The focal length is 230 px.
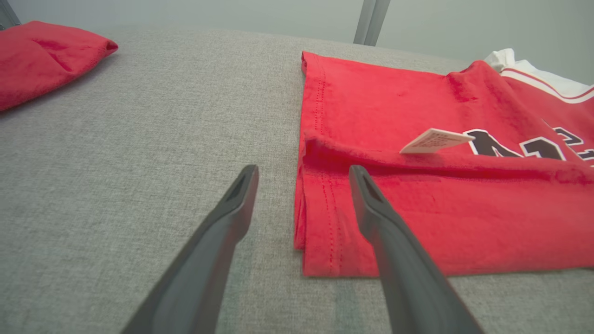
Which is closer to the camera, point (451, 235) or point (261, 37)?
point (451, 235)

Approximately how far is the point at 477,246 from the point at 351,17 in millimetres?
644

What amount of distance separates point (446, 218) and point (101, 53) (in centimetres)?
32.5

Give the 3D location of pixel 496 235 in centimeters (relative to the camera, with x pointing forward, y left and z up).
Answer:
(12.6, -11.6, -4.4)

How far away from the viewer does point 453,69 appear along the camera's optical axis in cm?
30.1

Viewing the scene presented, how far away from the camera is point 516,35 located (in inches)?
23.86

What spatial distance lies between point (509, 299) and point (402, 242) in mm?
109

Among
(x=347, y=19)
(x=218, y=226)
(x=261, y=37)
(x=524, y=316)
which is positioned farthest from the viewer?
(x=347, y=19)

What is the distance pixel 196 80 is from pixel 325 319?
219mm

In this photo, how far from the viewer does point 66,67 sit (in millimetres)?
192

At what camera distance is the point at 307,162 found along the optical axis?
0.15 metres

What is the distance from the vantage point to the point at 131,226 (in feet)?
0.40

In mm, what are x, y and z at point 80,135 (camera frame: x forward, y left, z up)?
(160, 159, 18)

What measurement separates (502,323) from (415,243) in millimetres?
101

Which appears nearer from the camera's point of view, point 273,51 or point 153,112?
point 153,112

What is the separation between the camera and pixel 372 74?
244 millimetres

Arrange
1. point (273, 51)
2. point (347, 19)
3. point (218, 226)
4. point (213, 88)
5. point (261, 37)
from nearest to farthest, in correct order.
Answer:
1. point (218, 226)
2. point (213, 88)
3. point (273, 51)
4. point (261, 37)
5. point (347, 19)

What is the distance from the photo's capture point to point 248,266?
117 millimetres

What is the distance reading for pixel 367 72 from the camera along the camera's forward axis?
0.25m

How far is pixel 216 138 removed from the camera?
0.17 m

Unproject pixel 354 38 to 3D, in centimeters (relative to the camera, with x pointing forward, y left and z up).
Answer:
(63.7, -16.6, 34.7)

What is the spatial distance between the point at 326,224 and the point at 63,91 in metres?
0.26

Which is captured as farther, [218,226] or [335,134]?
[335,134]
